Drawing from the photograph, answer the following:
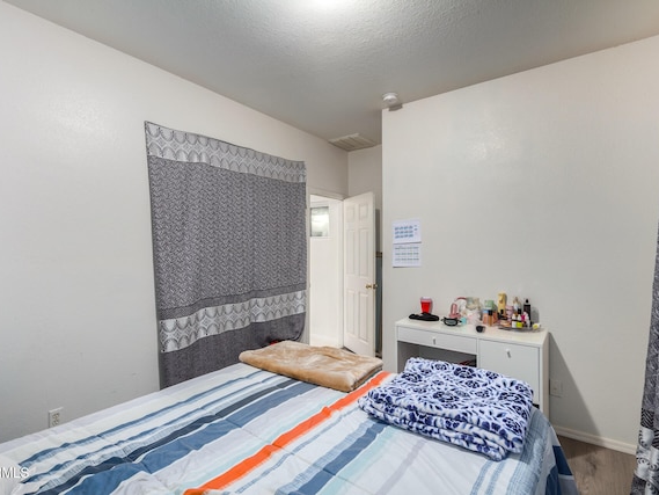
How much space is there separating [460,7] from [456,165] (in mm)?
1173

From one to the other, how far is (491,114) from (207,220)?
7.60ft

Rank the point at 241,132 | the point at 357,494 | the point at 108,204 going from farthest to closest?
the point at 241,132
the point at 108,204
the point at 357,494

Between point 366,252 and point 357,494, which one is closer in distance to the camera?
point 357,494

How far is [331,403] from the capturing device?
4.97ft

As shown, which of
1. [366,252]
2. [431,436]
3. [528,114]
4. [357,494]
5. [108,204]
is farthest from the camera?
[366,252]

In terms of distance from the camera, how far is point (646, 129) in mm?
2155

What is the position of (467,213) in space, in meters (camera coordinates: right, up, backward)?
(1.08, 0.26, -2.74)

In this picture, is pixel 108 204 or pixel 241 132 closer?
pixel 108 204

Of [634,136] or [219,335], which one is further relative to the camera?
[219,335]

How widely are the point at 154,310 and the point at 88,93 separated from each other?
1423 millimetres

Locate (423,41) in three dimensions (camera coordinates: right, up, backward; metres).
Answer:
(0.56, 1.25, -2.10)

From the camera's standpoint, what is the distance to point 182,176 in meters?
2.47

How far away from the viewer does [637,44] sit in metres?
2.17

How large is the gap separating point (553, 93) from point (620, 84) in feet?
1.15

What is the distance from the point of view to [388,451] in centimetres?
116

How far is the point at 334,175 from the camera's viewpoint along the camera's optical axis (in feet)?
13.7

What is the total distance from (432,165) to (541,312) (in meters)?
1.37

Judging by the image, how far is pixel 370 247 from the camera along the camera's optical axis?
3806 millimetres

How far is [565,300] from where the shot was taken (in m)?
2.39

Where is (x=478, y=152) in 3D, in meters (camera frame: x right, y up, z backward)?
(1.15, 0.73, -2.69)

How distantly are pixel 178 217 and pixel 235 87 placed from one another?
112 cm

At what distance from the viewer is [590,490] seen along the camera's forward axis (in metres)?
1.89
